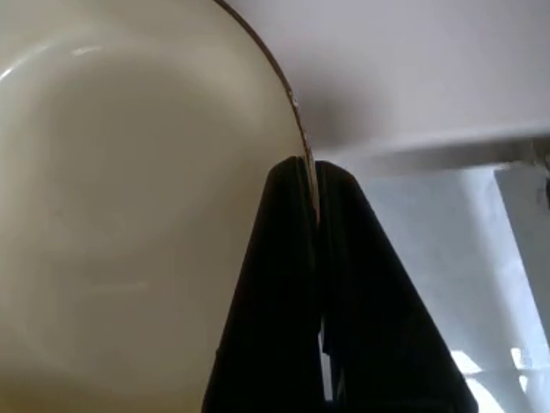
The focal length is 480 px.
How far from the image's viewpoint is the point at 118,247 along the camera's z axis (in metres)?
0.160

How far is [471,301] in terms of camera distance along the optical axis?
1.926ft

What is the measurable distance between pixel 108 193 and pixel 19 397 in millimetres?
72

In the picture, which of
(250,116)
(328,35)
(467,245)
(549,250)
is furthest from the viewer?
(467,245)

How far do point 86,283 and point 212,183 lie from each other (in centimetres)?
5.5

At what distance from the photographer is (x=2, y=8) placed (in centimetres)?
14.6

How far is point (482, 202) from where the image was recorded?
0.577 meters

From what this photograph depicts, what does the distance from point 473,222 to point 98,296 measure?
51.6cm

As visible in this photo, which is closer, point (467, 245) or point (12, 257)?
point (12, 257)

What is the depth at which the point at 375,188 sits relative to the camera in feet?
1.953

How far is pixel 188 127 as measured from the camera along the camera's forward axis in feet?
0.503

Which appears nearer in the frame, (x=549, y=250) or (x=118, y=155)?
(x=118, y=155)

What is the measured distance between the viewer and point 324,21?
0.657 feet

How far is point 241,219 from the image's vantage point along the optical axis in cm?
15.1

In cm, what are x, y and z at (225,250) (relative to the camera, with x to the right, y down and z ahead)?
(-1.6, 1.4, 15.3)

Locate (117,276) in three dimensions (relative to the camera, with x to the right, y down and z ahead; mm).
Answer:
(-53, 23, 160)

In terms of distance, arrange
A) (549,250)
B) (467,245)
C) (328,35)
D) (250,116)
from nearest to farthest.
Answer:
(250,116), (328,35), (549,250), (467,245)

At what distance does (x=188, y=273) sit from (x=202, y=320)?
16 millimetres

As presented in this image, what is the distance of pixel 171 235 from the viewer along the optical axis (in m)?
0.158

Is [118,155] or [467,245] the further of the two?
[467,245]

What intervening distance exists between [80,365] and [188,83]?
10.0 centimetres

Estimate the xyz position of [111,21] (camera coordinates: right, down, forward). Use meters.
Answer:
(-0.052, -0.059, 0.148)
